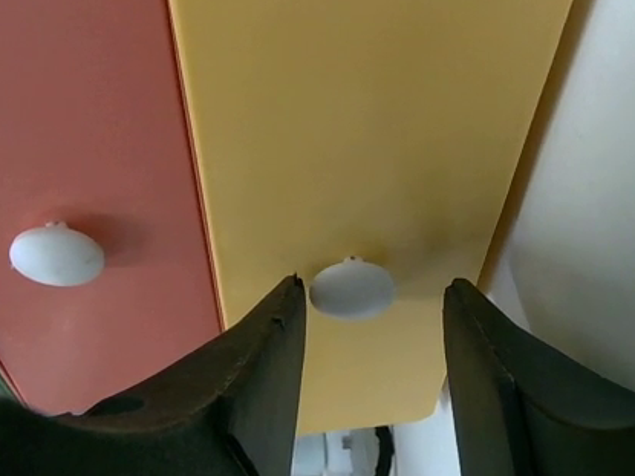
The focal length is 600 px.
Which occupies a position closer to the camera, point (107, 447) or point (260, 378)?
point (107, 447)

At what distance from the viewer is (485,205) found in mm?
136

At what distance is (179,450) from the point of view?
58 mm

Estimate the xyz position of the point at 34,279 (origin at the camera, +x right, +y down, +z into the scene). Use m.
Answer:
(-0.071, 0.010, 0.162)

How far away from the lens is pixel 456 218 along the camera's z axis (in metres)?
0.137

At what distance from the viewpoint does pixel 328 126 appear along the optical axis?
11.5cm

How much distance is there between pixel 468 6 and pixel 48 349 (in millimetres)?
166

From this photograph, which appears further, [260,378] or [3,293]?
[3,293]

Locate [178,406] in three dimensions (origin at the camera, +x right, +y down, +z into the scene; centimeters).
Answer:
(-1.7, 2.0, 7.6)

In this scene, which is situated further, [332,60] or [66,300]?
[66,300]

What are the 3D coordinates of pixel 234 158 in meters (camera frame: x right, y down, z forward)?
(-0.016, -0.016, 0.120)

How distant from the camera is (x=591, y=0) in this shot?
10.2 centimetres

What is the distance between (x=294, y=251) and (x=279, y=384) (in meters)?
0.041

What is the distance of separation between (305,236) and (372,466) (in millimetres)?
267

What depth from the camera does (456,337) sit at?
0.120 meters

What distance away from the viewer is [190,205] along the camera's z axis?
15.6 cm

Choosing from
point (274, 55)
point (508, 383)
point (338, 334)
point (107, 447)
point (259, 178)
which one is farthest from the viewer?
point (338, 334)

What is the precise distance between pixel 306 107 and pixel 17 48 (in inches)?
2.25

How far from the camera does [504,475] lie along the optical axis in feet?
0.255

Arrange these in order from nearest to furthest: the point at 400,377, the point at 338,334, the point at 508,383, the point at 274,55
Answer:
1. the point at 508,383
2. the point at 274,55
3. the point at 338,334
4. the point at 400,377

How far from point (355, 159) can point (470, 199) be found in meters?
0.030

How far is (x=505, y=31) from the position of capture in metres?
0.101

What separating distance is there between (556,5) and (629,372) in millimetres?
64
